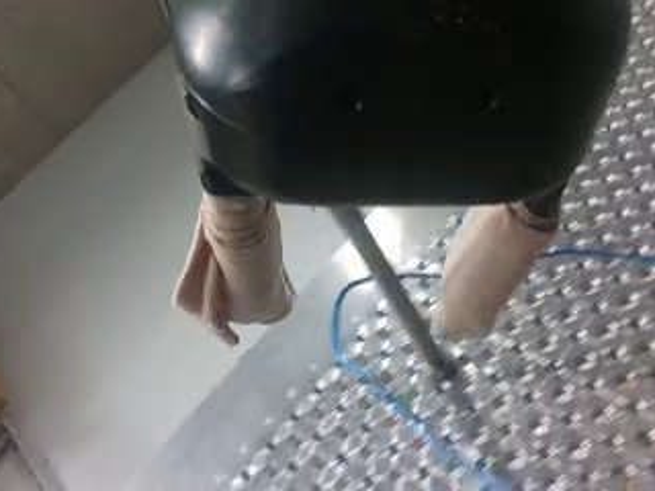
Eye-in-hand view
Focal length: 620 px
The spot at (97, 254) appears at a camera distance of 69.5 inches.
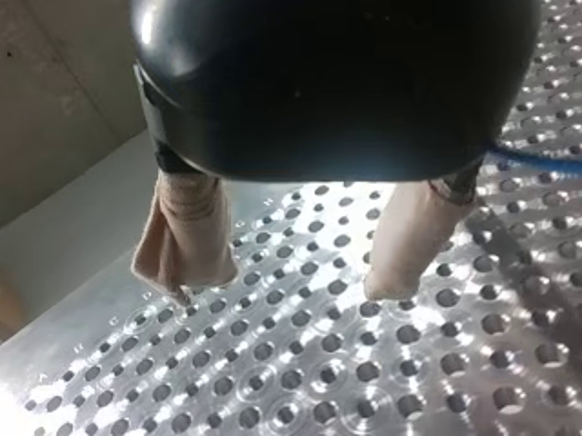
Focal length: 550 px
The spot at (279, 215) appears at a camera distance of 11.0 inches.
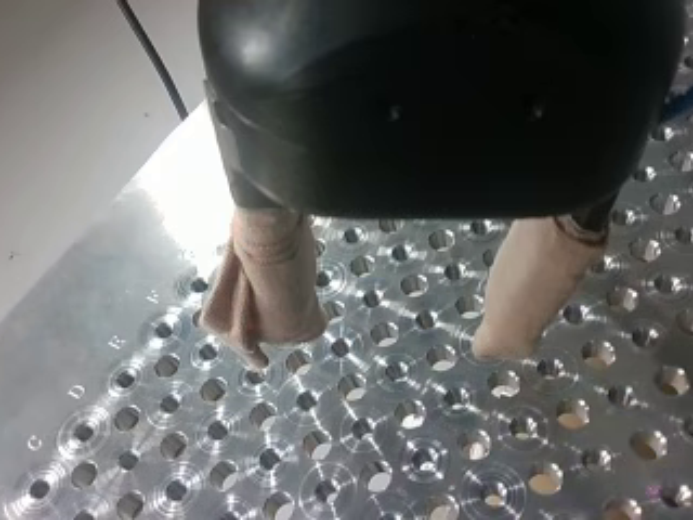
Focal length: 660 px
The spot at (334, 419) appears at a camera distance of 7.6 inches.
